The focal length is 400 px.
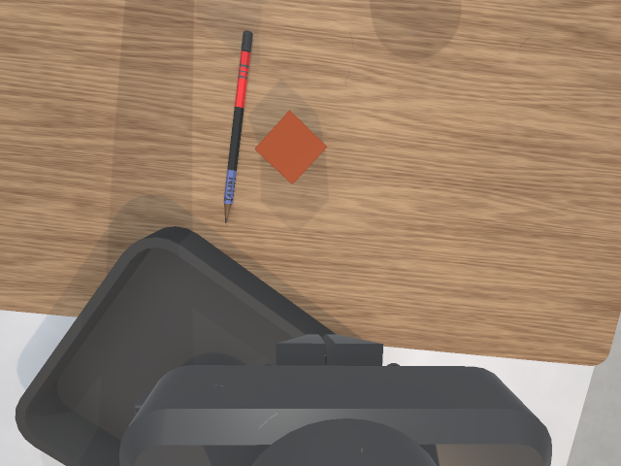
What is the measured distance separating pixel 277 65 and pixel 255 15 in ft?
0.131

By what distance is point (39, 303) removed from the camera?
13.90 inches

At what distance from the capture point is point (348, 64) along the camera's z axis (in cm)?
31.8

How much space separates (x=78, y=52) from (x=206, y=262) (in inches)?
7.55

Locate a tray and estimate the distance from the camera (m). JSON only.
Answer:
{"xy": [149, 341], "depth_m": 0.358}

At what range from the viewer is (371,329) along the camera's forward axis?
0.361 meters

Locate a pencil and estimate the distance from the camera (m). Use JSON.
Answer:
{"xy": [238, 120], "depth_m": 0.318}

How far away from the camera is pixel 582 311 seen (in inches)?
14.17

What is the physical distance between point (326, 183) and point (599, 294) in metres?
0.260

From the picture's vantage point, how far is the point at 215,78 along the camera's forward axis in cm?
31.9

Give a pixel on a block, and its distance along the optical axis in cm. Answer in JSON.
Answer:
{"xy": [290, 147], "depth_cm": 29.3}

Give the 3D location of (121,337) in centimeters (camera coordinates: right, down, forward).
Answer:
(-16.6, 9.2, 35.7)

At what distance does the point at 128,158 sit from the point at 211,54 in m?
0.106

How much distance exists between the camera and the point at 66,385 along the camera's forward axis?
365mm

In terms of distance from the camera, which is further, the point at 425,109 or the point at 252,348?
the point at 252,348

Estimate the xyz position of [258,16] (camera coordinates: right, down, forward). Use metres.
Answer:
(-0.040, -0.166, 0.311)

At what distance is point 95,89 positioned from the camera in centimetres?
31.9

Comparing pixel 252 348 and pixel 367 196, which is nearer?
pixel 367 196

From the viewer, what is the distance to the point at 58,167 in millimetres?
331
